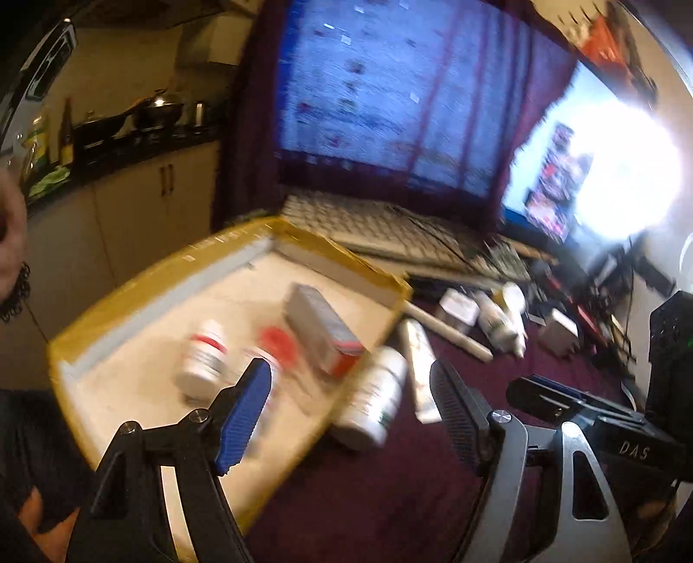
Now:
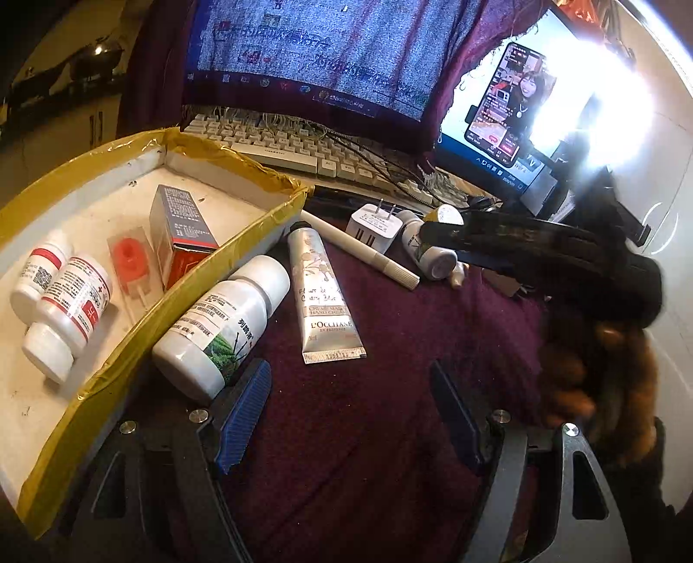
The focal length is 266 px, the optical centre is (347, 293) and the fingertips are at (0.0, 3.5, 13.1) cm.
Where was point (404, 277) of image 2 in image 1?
[481, 354]
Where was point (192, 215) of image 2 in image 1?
[335, 318]
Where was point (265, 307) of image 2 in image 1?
[399, 386]
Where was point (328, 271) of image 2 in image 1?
[430, 354]
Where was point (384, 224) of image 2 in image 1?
[466, 311]
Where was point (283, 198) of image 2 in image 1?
[392, 294]
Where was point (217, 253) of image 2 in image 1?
[366, 353]
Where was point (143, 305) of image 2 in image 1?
[300, 384]
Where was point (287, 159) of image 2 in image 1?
[381, 247]
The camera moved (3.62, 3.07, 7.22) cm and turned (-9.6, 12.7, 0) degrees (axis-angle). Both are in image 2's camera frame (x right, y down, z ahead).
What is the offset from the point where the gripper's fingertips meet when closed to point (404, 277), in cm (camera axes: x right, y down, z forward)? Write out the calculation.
Same point in image 1: (481, 354)
Lens distortion: too large to triangulate
Depth by eye ≈ 20.8 cm
Right of the camera = (x - centre x) · depth / focal length = (404 - 347) · 20.8 / 266 = 4.5 cm
Down from the camera = (y - centre y) · depth / focal length = (277 - 293) · 20.8 / 266 = -1.3 cm
Offset = (right, down, depth) - fingertips = (4.5, -1.3, 20.8) - (0.0, 3.5, 13.1) = (4.5, -4.8, 7.7) cm
Would closing now pinch that exact spot? no
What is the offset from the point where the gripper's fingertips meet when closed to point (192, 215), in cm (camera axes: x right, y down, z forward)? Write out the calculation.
Same point in image 1: (335, 318)
Lens distortion: too large to triangulate
Depth by eye ≈ 13.4 cm
Right of the camera ≈ -9.2 cm
Down from the camera ≈ -4.6 cm
Offset = (right, down, depth) - fingertips = (-9.2, -4.6, 13.4) - (0.0, 3.5, 13.1) = (-9.2, -8.1, 0.3) cm
Would closing now pinch that exact spot? no
